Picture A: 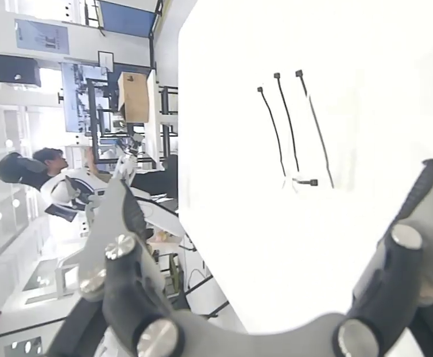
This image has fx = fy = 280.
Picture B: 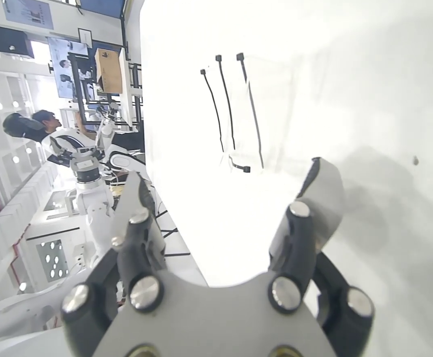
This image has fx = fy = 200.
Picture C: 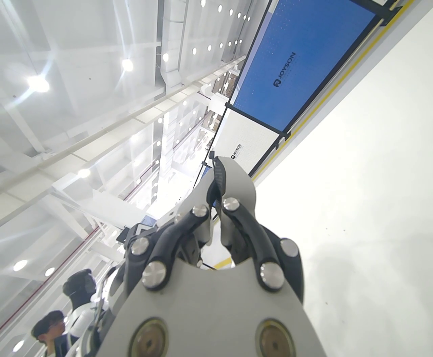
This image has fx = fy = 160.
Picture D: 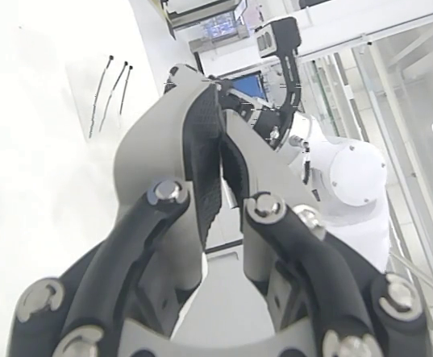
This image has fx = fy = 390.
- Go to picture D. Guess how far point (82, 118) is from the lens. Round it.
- Its depth is about 40 centimeters.
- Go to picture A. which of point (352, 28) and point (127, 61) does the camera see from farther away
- The more distant is point (127, 61).
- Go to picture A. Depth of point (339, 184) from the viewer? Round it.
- Roughly 20 centimeters.
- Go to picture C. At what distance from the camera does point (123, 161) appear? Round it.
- Close to 814 centimeters.
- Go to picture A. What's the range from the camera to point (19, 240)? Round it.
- Roughly 598 centimeters.
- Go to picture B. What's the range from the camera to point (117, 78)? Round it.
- I'd estimate 164 centimeters.
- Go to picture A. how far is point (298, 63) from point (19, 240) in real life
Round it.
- Estimated: 700 centimeters.
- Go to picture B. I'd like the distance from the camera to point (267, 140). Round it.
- The camera is 17 centimeters from point (267, 140).
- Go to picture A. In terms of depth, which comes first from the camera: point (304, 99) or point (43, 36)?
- The closer one is point (304, 99).
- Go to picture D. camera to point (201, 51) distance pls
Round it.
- Depth: 384 centimeters.
